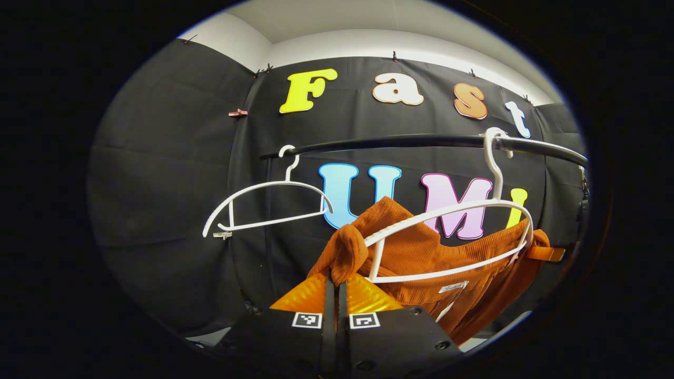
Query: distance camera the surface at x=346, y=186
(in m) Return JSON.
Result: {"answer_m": 0.669}
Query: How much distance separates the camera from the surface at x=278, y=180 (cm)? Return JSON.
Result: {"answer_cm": 74.2}
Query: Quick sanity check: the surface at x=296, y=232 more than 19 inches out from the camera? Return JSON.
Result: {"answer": true}
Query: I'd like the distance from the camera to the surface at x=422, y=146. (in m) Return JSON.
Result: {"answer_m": 0.194}
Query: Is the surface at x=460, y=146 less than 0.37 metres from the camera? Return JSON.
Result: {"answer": true}
